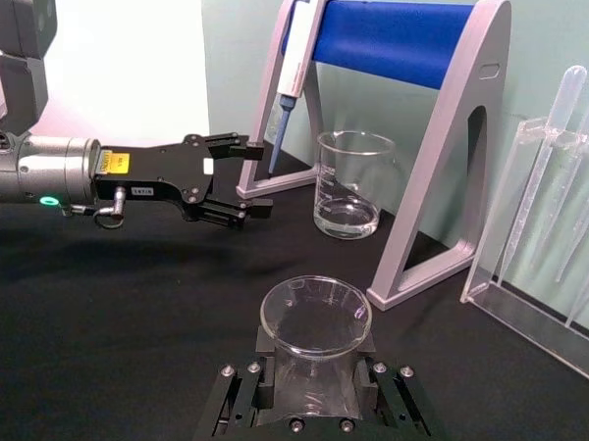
The range from the camera to point x=28, y=363 is 30.2 cm.
Measured from the camera, the closer of point x=550, y=207 and point x=120, y=383 is point x=120, y=383.
The real-world distance between point x=28, y=363 and point x=156, y=287 is approximately 11.8 cm.
The camera sees point x=156, y=287 at a depth of 38.6 cm.
